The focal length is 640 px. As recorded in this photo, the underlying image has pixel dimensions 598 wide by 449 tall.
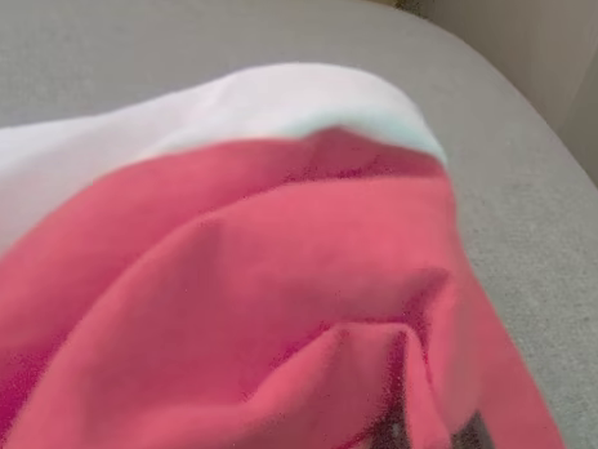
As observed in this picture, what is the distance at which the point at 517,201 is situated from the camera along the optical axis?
9.75 inches

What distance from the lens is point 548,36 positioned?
1.221 feet

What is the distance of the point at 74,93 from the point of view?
10.13 inches

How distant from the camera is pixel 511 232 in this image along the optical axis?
0.763 feet

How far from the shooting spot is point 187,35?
307 mm

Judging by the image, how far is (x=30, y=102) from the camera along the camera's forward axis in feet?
0.82

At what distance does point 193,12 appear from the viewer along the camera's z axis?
327 millimetres

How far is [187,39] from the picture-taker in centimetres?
30.5
